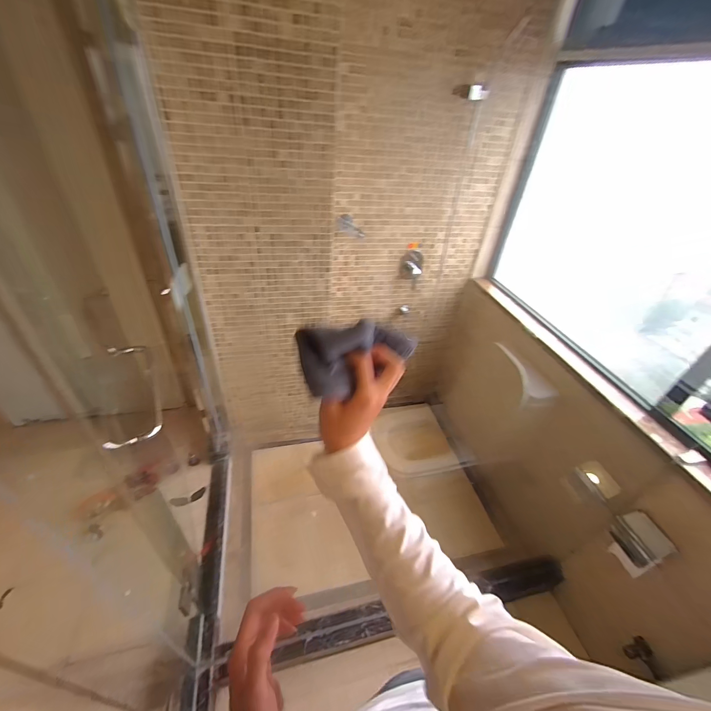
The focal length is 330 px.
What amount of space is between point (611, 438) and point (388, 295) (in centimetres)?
104.1

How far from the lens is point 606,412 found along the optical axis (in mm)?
1027

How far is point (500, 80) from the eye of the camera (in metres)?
1.208

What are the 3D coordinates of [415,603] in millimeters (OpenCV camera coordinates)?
(64, 264, 353)

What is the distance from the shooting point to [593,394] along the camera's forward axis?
1.099 meters

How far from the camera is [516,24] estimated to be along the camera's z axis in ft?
3.432

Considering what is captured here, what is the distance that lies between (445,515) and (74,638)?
145.6 cm

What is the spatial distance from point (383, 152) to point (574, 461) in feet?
4.407

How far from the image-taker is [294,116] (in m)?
1.024

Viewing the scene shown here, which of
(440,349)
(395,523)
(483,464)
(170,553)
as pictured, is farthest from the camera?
(440,349)

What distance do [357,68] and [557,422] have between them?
1.395m

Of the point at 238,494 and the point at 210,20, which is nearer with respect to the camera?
the point at 210,20

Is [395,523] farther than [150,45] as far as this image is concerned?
No

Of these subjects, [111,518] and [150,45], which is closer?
[150,45]

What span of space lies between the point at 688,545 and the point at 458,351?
3.737ft

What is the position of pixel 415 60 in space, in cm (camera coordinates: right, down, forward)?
(21.1, -104.1, 116.9)

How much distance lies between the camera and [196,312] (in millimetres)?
1330

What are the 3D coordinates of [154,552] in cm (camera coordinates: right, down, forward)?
(-84.8, 83.0, 139.9)

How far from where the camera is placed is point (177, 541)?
1399mm

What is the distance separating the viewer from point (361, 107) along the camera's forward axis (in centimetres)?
120.5

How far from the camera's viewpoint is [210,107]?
965 millimetres

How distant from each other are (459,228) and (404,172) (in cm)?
35.6

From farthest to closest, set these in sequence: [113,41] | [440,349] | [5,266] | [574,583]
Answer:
[440,349] > [574,583] > [5,266] > [113,41]
